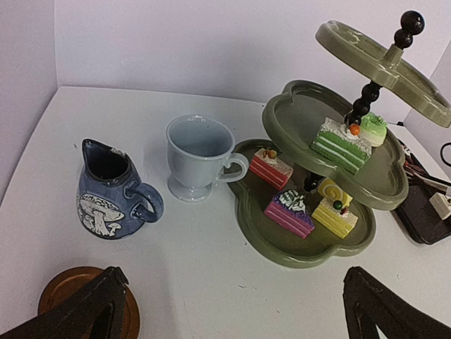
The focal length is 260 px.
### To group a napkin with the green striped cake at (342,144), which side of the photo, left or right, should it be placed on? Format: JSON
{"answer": "right"}

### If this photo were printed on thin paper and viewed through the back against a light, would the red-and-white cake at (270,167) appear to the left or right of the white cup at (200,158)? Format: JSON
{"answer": "left"}

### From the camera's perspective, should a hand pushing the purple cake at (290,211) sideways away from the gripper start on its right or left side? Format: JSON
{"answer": "left"}

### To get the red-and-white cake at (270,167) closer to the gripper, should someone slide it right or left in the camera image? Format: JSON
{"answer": "left"}

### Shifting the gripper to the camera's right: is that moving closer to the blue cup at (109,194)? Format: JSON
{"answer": "no"}

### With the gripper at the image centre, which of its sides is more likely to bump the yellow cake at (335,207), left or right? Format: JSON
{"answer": "right"}

